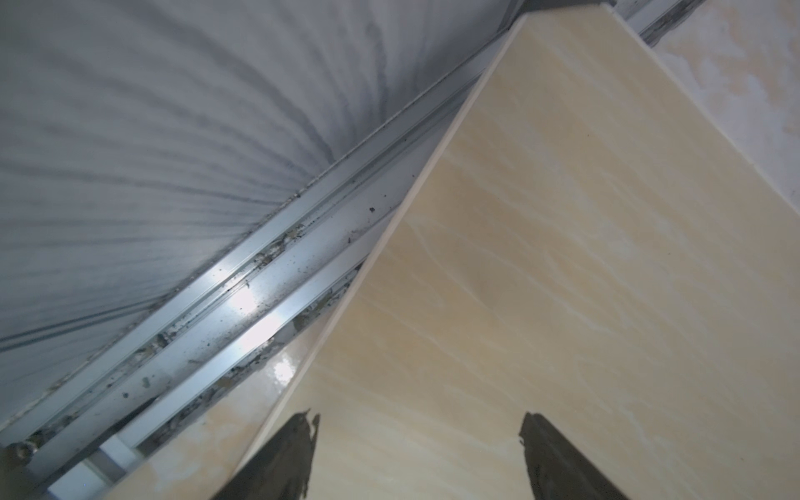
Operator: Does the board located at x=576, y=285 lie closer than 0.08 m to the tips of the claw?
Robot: no
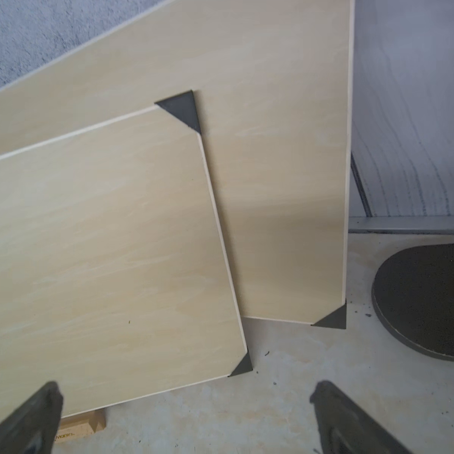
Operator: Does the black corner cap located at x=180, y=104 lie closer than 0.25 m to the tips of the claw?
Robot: yes
